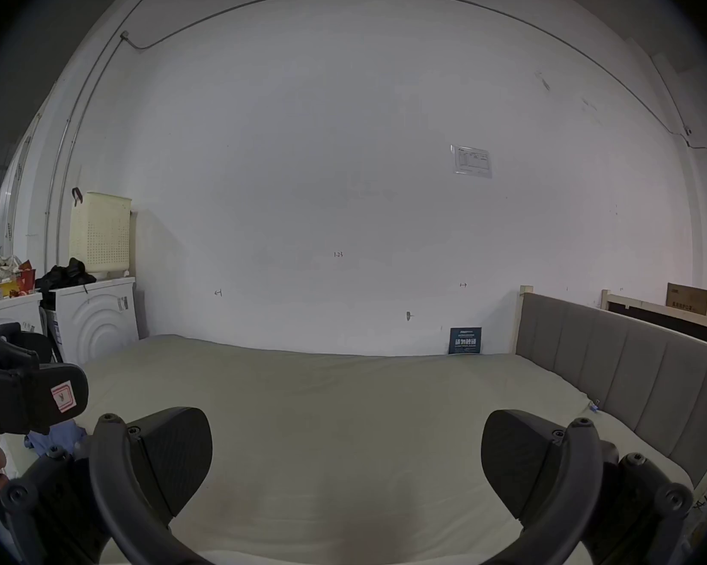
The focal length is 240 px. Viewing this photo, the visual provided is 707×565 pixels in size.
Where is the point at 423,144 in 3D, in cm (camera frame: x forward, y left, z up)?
(106.9, -35.0, 69.5)

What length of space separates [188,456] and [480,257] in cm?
127.5

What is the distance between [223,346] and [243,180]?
864 mm

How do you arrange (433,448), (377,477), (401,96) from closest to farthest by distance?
1. (377,477)
2. (433,448)
3. (401,96)

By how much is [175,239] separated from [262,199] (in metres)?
0.599

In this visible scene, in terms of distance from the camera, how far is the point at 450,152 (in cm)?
106.8

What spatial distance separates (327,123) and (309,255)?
2.250 ft

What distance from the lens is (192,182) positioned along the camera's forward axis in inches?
43.89

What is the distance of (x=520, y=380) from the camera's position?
74.0 cm

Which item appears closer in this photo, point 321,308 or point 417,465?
point 417,465

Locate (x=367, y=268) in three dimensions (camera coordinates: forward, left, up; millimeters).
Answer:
(1132, -64, 67)

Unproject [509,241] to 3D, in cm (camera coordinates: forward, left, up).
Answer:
(109.6, -81.3, 22.2)

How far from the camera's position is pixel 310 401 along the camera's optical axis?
684 mm

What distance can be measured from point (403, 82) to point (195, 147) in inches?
48.38

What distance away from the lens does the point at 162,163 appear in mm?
1103

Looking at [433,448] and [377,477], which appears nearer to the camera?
[377,477]

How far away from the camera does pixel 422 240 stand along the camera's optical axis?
43.91 inches

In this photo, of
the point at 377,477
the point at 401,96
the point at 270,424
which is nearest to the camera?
the point at 377,477

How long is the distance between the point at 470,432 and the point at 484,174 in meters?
1.170

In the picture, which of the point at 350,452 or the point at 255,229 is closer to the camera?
the point at 350,452

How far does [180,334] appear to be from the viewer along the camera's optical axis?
3.923 ft

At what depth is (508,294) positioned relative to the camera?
1.116m

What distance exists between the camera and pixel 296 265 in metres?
1.139
